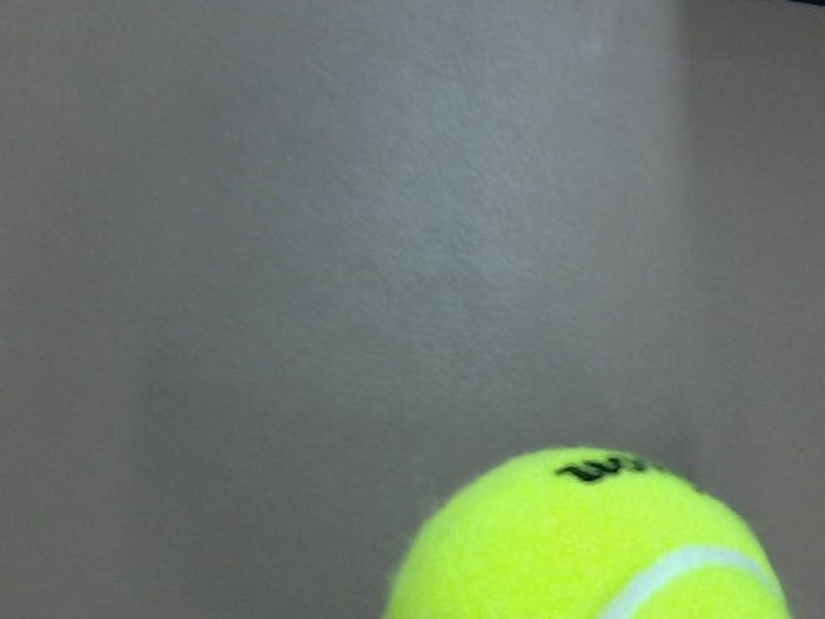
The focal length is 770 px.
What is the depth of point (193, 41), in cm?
23.2
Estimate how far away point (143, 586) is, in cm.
18.3
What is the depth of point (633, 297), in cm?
22.9
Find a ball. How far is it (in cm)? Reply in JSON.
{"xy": [577, 576], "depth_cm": 11.4}
